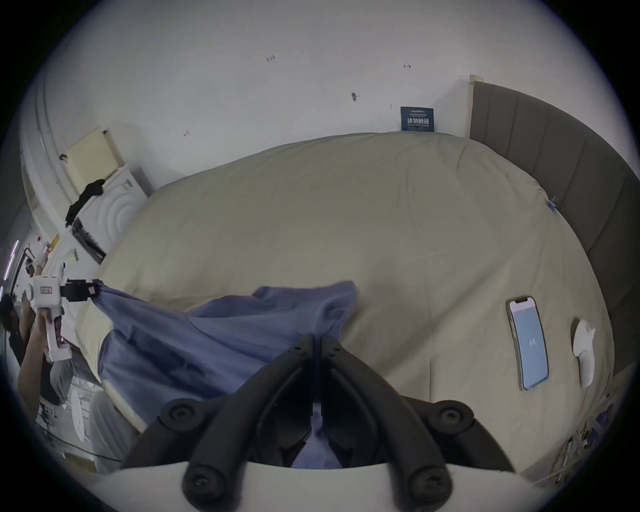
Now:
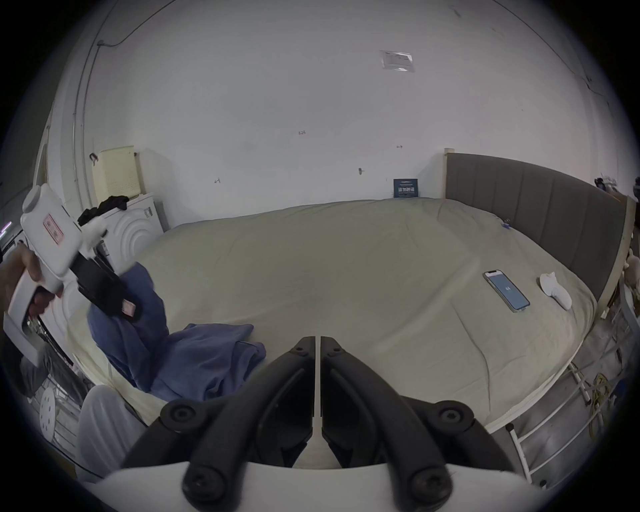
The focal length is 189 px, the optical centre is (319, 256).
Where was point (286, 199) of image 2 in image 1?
[265, 140]
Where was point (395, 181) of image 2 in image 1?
[403, 109]
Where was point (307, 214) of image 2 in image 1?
[281, 159]
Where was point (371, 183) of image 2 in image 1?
[370, 112]
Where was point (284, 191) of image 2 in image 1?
[261, 131]
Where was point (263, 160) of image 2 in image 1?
[230, 99]
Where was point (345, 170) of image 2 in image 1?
[334, 96]
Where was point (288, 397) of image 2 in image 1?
on the gripper
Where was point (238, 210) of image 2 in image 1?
[215, 159]
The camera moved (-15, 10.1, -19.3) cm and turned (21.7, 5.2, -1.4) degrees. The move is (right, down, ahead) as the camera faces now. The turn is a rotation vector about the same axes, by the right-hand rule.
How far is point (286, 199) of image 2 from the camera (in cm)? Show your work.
Match in image 1: (265, 140)
Lens distortion: too large to triangulate
Depth by eye: about 120.1 cm
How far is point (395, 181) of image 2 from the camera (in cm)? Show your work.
Match in image 1: (403, 109)
Lens distortion: too large to triangulate
Depth by eye: about 111.7 cm
